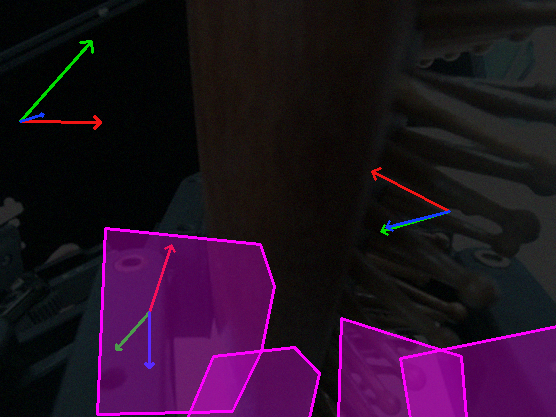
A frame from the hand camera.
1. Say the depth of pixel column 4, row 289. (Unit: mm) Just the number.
236
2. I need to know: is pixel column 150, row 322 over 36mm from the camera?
yes
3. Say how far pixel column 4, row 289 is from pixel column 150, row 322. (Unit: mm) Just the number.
239
